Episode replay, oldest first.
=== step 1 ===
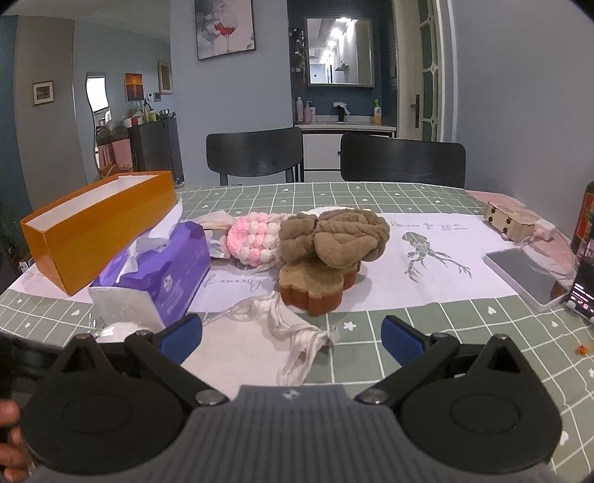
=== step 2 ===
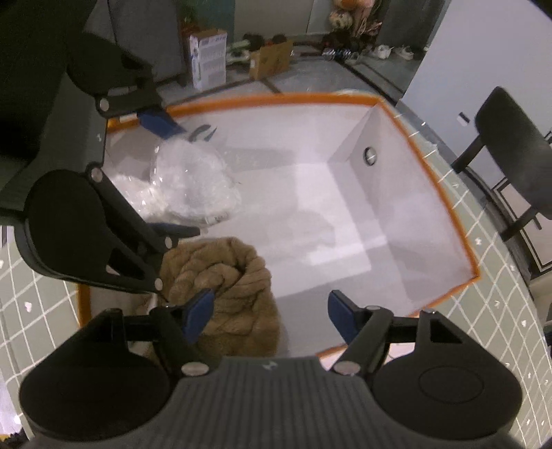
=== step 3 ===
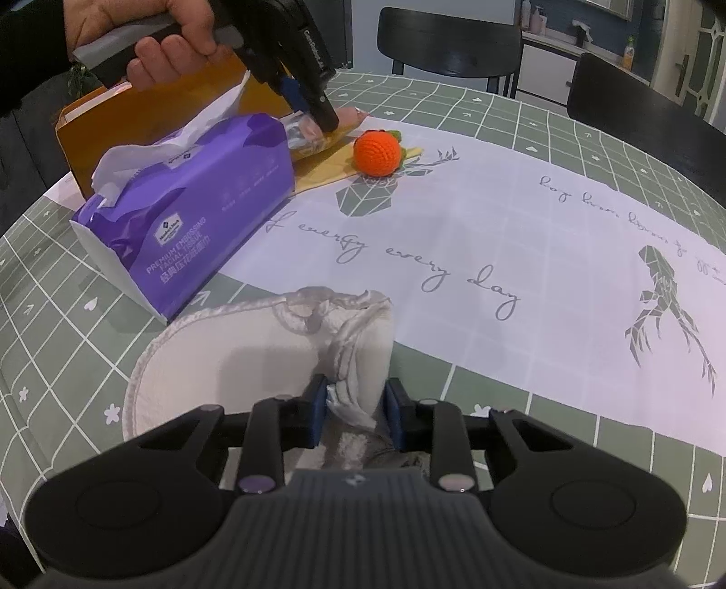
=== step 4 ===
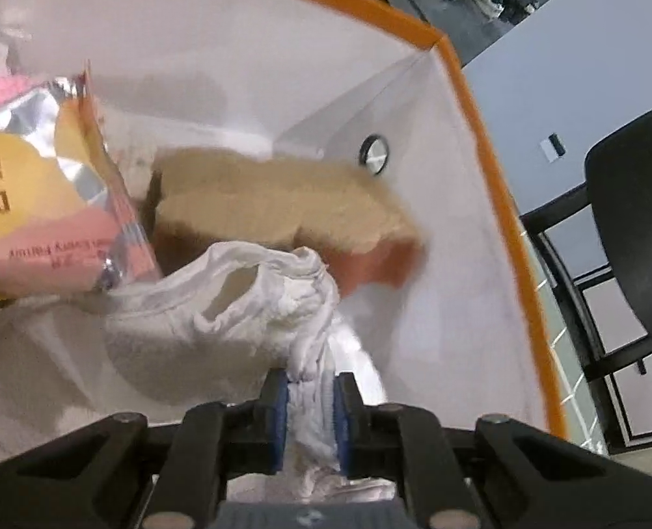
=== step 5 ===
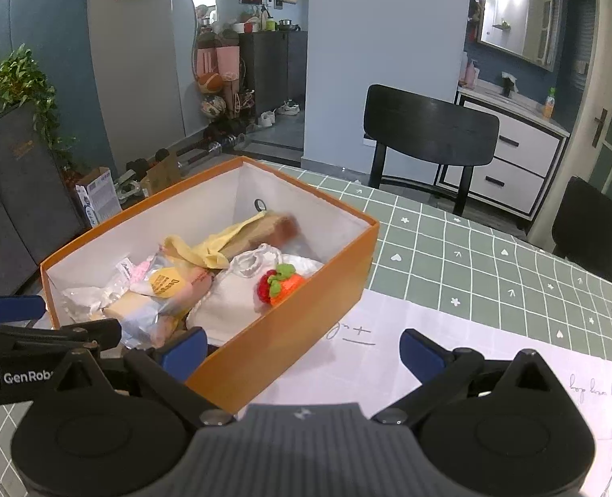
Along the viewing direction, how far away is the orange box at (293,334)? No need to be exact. Around 10 inches
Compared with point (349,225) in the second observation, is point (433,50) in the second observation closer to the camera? No
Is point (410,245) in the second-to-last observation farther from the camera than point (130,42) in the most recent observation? No
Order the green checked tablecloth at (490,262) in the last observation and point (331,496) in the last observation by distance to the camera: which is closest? Point (331,496) in the last observation
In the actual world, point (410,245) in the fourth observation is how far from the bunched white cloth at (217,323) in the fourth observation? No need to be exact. Around 4 inches
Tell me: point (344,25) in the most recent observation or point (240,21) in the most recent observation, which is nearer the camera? Point (344,25) in the most recent observation
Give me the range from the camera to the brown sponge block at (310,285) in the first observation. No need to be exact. Around 12 inches
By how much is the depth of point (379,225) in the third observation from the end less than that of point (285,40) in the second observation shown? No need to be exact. 55 inches
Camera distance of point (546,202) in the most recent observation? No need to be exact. Around 57 inches
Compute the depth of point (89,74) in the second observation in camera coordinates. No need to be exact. Around 3 inches
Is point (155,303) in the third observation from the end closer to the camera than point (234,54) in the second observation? Yes
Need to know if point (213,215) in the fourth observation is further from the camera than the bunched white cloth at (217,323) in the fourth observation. Yes
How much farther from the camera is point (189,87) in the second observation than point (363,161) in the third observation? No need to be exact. 48 inches
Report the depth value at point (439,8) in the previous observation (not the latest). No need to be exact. Around 93 inches
